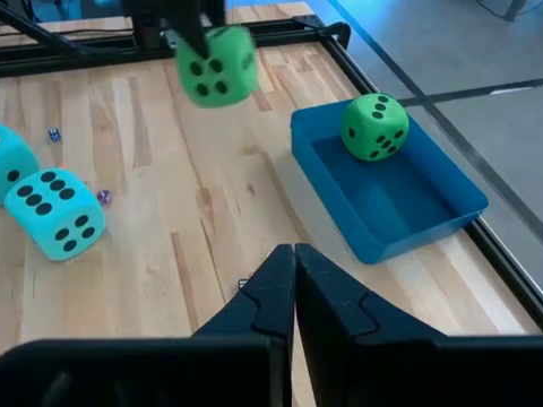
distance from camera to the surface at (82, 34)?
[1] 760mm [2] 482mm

1

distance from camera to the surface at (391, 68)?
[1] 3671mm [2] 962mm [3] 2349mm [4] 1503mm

3

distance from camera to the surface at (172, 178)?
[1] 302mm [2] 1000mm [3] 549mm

3

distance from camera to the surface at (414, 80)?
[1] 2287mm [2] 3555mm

1

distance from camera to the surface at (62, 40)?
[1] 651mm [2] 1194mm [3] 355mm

1

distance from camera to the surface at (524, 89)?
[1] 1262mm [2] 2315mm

2

